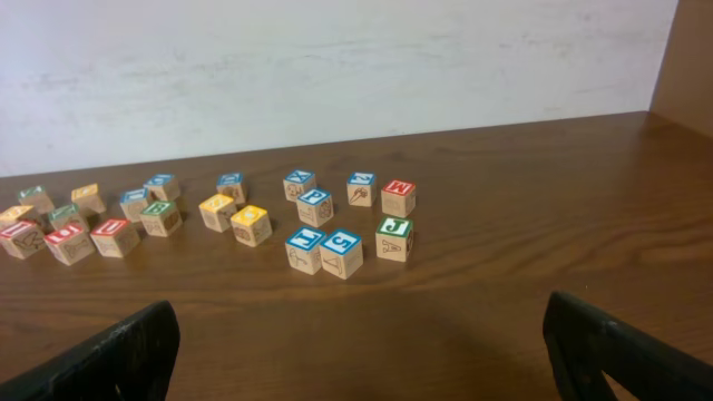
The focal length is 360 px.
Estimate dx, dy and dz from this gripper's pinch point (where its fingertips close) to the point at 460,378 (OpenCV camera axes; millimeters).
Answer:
(75, 89, 153)

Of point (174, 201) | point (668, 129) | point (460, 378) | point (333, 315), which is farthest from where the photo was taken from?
point (668, 129)

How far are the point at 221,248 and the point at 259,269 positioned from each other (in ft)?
0.205

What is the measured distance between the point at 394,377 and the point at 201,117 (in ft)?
1.631

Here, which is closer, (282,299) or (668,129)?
(282,299)

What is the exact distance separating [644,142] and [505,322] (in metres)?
0.429

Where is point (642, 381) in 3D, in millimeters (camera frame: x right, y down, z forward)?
(52, 33, 64)

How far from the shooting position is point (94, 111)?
22.13 inches

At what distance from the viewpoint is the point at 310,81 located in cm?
56.3

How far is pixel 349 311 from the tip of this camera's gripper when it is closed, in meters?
0.220

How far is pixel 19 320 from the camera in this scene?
1.084 feet

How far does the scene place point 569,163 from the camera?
48.8 centimetres

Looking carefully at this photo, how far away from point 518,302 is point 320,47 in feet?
1.429

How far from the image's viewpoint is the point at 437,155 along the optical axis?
0.542 m

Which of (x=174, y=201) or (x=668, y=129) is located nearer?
(x=174, y=201)

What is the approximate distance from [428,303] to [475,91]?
16.17 inches

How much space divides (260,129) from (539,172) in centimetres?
42.5

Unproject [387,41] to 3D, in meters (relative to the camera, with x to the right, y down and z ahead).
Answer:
(0.051, -0.236, 0.541)

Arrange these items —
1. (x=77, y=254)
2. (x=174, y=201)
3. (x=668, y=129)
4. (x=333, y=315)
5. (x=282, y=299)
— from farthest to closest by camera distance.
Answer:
(x=668, y=129) → (x=174, y=201) → (x=77, y=254) → (x=282, y=299) → (x=333, y=315)

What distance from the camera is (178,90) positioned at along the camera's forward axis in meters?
0.556

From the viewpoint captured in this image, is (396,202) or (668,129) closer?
(396,202)

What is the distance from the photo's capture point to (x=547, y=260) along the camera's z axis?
33.8 centimetres

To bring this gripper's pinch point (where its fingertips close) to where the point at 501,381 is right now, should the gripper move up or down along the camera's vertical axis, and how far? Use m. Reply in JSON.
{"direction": "down", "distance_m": 0.089}

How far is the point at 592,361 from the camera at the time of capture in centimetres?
7.8

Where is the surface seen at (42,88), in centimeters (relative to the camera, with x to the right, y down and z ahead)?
(-46.7, -16.6, 53.9)

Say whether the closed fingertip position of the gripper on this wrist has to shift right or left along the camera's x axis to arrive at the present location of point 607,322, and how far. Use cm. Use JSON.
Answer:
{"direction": "right", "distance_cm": 5.2}

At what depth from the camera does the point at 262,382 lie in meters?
0.257
